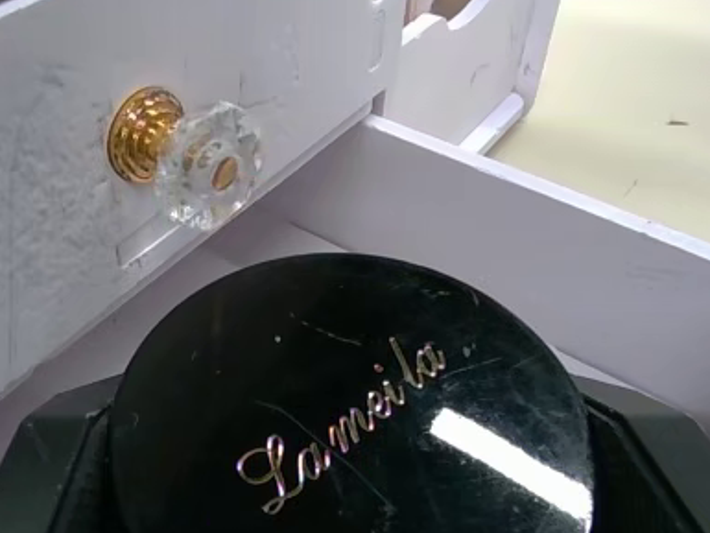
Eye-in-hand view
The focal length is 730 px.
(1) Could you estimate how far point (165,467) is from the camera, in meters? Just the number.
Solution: 0.068
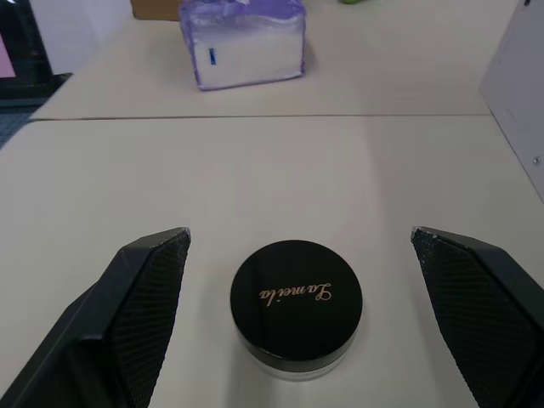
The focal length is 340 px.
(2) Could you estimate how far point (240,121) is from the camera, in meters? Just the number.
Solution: 0.292
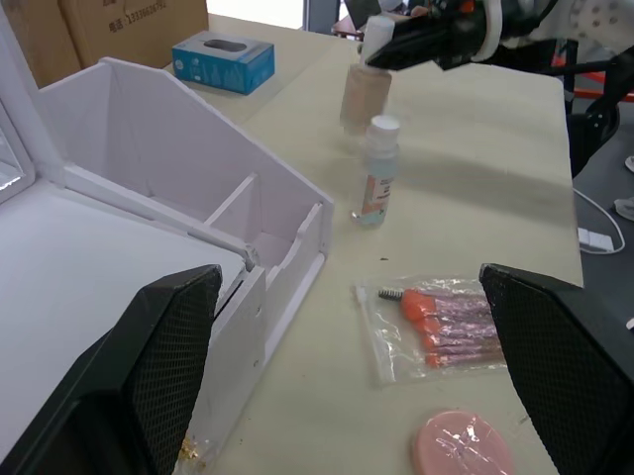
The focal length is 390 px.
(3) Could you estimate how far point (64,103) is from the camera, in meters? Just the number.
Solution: 0.258
